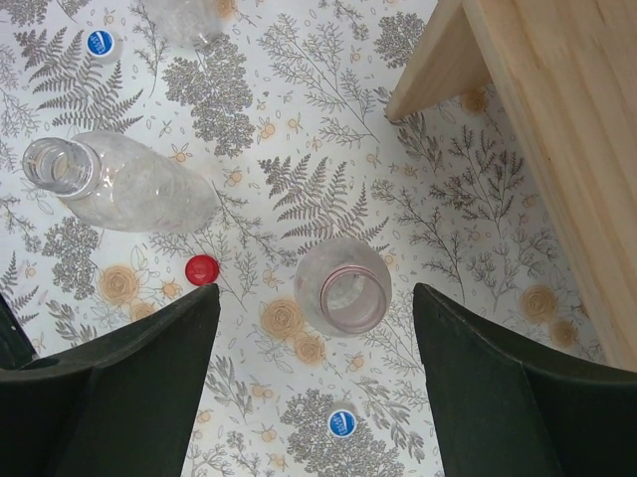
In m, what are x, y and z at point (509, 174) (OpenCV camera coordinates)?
(0.199, -0.072, 0.406)

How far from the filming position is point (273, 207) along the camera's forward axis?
0.403 m

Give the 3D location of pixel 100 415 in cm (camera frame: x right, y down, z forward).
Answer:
(-3.9, 3.1, 6.9)

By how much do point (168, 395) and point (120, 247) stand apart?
1.129 ft

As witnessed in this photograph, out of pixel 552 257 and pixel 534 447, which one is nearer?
pixel 534 447

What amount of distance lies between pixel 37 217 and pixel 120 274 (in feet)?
0.347

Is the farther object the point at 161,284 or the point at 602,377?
the point at 161,284

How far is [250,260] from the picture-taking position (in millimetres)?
402

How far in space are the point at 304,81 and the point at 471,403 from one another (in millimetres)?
378

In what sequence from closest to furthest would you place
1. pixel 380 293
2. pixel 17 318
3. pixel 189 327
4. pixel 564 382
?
1. pixel 564 382
2. pixel 189 327
3. pixel 380 293
4. pixel 17 318

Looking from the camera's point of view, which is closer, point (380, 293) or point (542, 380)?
point (542, 380)

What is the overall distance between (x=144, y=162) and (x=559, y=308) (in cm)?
41.3

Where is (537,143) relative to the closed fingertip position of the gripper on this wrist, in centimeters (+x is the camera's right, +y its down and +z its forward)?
(10.9, -6.8, 4.2)

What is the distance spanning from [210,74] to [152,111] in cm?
7.2

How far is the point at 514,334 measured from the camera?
9.4cm

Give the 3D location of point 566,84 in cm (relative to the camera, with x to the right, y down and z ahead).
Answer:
(12.3, -7.8, 19.1)

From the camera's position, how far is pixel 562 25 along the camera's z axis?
192 millimetres

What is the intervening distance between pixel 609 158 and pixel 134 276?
1.313ft

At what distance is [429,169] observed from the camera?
405 millimetres

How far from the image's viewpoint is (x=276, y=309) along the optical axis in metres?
0.401

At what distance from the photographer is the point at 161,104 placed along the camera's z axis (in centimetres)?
40.3

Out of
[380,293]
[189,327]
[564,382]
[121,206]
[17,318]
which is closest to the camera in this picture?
[564,382]

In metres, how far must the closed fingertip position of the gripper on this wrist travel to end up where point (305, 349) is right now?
0.268

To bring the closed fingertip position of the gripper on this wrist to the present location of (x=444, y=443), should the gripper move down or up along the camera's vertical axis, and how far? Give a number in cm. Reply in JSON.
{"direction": "down", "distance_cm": 3.9}

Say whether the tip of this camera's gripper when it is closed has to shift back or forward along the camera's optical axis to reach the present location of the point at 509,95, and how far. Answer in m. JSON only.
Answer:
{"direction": "forward", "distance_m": 0.046}

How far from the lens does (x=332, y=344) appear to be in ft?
1.317

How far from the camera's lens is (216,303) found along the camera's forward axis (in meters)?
0.150
